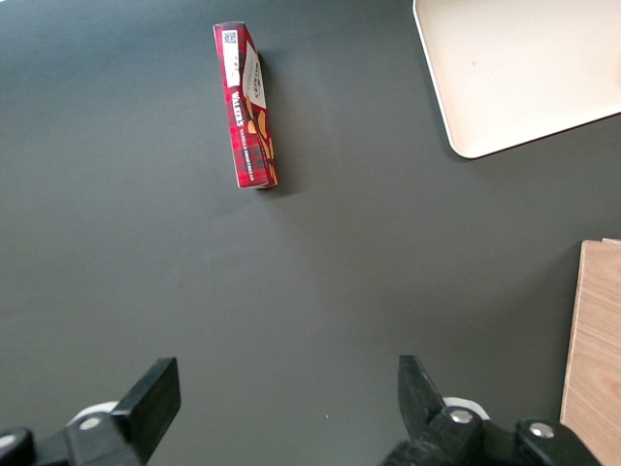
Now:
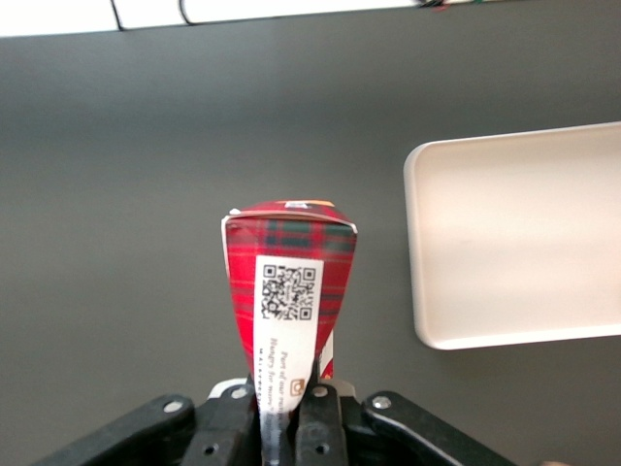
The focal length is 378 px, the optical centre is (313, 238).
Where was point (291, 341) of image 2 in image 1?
moved
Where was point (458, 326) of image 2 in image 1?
[485, 134]
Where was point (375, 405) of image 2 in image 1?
on the gripper
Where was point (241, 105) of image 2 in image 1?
out of view
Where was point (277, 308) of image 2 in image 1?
out of view
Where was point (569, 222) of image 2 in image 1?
[564, 20]
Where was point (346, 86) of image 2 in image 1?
out of view
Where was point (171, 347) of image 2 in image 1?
[247, 207]
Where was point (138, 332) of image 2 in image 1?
[217, 201]
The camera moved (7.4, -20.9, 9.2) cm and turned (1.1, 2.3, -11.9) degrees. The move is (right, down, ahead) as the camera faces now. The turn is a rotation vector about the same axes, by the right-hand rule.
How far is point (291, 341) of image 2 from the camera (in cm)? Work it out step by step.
Same point in image 1: it moved, so can't triangulate
Estimated depth ≈ 10.9 cm
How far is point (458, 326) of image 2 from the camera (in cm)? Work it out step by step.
Same point in image 1: (485, 134)
Lens distortion: small
With the camera's turn undone = (485, 134) rotated by (-1.1, -2.3, 11.9) degrees = (483, 179)
Disparity in y = 179 - 326 = -147 px
Pixels from centre = 179 - 238 = -59 px
Depth = (focal length · move down - pixels from centre · move ahead) / disparity = (378 · (-20.9) - (-59) · 9.2) / (-147) = (-7900.2 - (-542.8)) / (-147) = -7357.4 / (-147) = 50.1 cm
